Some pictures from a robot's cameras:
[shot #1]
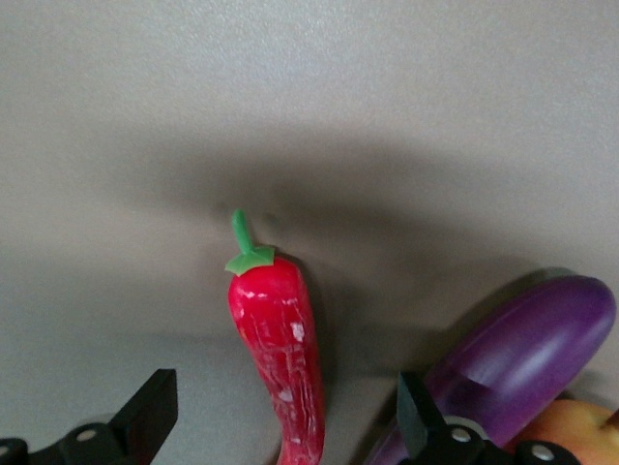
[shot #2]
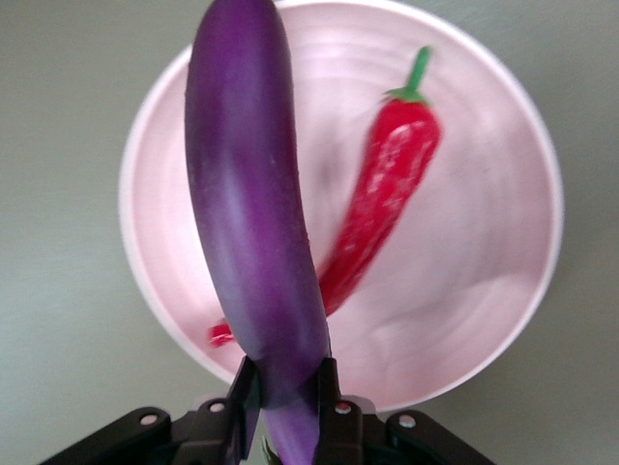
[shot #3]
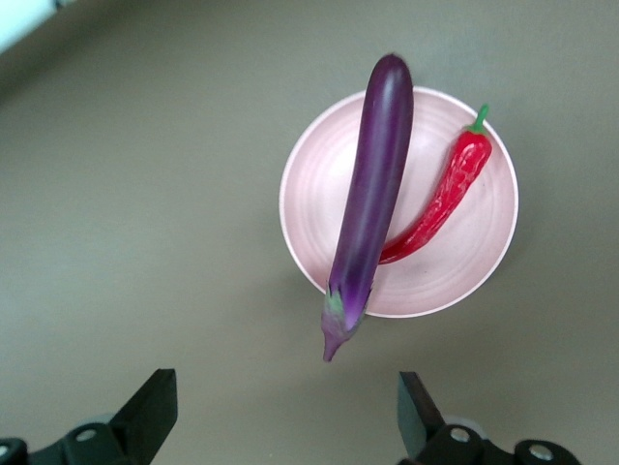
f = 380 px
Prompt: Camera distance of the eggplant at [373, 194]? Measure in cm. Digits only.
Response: 27.7

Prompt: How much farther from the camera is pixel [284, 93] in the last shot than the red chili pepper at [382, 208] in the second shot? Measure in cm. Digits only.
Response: 17.0

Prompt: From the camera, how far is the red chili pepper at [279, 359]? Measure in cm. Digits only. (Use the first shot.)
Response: 14.8

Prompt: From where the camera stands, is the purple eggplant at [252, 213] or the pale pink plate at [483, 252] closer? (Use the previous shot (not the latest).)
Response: purple eggplant

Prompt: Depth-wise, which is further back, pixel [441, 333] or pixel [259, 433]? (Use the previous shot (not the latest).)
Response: pixel [259, 433]

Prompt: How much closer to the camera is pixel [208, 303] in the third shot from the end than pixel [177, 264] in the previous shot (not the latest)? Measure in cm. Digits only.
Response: 3.6

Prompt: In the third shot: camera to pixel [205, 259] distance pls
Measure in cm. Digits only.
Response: 39.0

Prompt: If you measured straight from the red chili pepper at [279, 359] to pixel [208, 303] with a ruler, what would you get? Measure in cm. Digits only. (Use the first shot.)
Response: 4.1

